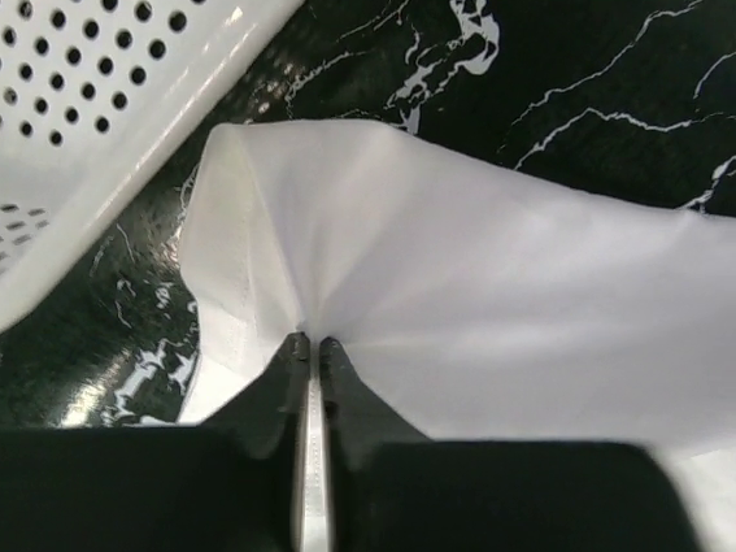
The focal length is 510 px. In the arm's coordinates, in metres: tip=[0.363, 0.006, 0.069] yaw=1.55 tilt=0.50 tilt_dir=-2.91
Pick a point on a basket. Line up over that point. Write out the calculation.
Basket: at (61, 126)
Going straight down, the gripper lands at: (325, 321)
Error right in the image: about -0.106 m
Error up in the image: about 0.057 m
Image right, in the arm's axes = (cos(yaw), sin(yaw)) = (cos(1.55), sin(1.55)) = (0.021, 1.000)
Image up, in the arm's axes = (-sin(yaw), cos(yaw)) = (-1.000, 0.021)
Move = error right * image right + error up * image up = -0.106 * (0.021, 1.000) + 0.057 * (-1.000, 0.021) = (-0.059, -0.105) m
Target = tip + move = (0.363, 0.006) + (-0.059, -0.105) = (0.304, -0.099) m
Length of the move = sqrt((-0.059)^2 + (-0.105)^2) = 0.120 m
Lined up already (within 0.02 m)? 0.120 >= 0.02, so no
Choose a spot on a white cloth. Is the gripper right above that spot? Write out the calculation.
White cloth: at (451, 282)
Going straight down, the gripper lands at: (325, 321)
Error right in the image: about 0.042 m
Error up in the image: about 0.008 m
Image right, in the arm's axes = (cos(yaw), sin(yaw)) = (cos(1.55), sin(1.55)) = (0.021, 1.000)
Image up, in the arm's axes = (-sin(yaw), cos(yaw)) = (-1.000, 0.021)
Move = error right * image right + error up * image up = 0.042 * (0.021, 1.000) + 0.008 * (-1.000, 0.021) = (-0.007, 0.042) m
Target = tip + move = (0.363, 0.006) + (-0.007, 0.042) = (0.356, 0.048) m
Length of the move = sqrt((-0.007)^2 + 0.042^2) = 0.043 m
Lined up (within 0.02 m)? 0.043 >= 0.02, so no
